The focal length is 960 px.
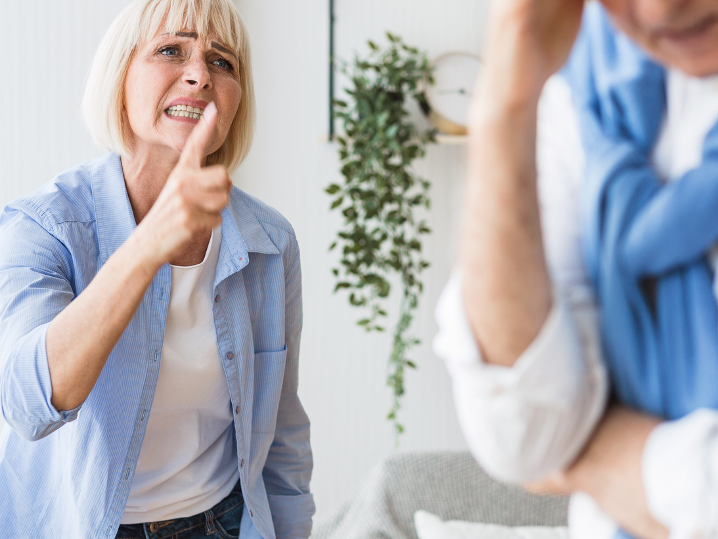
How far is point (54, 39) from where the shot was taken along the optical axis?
2.86m

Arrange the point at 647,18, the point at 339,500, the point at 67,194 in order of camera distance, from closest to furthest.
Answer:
the point at 647,18, the point at 67,194, the point at 339,500

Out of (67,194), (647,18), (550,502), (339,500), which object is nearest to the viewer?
(647,18)

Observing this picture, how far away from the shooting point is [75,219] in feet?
5.20

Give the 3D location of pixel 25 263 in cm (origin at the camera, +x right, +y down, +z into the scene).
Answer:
(-50, -1, 149)

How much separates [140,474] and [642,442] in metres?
1.02

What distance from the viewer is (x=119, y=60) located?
5.59 ft

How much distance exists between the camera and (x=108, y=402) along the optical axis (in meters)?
1.53

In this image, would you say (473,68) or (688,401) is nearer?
(688,401)

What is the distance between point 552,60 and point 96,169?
108 cm

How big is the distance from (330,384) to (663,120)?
2.44 m

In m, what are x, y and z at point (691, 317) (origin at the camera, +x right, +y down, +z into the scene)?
(0.27, 0.04, 0.76)

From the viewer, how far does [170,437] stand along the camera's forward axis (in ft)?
5.28

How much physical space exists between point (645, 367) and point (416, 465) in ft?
6.74

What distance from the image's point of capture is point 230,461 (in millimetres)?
1674

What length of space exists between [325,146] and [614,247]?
2411 millimetres

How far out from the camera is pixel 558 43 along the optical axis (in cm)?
77

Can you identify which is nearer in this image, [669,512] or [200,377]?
[669,512]

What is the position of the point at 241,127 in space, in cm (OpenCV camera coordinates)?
(-22, -27, 185)

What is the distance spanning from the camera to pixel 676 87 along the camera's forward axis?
831 mm

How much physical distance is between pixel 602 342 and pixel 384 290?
2.04 metres

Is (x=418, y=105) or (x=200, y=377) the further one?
(x=418, y=105)

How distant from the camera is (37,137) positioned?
113 inches
